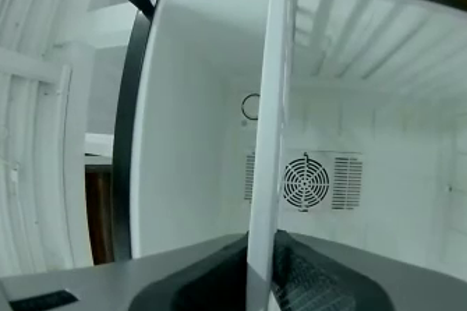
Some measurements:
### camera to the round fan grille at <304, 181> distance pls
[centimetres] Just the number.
33.6

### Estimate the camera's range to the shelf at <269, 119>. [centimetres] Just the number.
9.3

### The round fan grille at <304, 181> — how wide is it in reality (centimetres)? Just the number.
8.0

